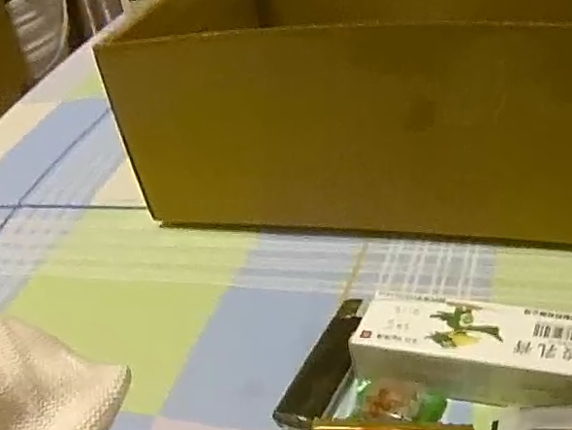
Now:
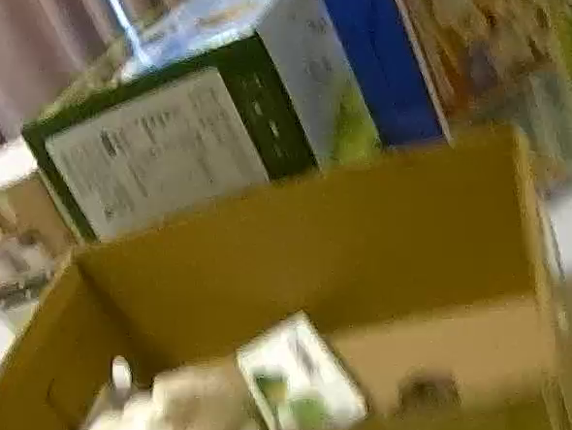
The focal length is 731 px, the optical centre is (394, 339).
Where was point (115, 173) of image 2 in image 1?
out of view
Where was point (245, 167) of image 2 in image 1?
out of view
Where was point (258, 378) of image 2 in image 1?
hidden
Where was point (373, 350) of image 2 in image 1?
hidden
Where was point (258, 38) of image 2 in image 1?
out of view
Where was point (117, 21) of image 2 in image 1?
out of view
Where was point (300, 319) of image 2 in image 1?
hidden
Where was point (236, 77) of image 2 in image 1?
out of view
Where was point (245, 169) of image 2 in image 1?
out of view
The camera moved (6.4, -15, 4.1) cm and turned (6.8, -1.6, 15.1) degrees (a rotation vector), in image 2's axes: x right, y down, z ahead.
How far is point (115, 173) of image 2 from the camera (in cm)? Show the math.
In image 1: out of view, so can't triangulate
Depth ≈ 49.7 cm
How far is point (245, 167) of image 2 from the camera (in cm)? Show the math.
In image 1: out of view, so can't triangulate
Depth ≈ 49.3 cm
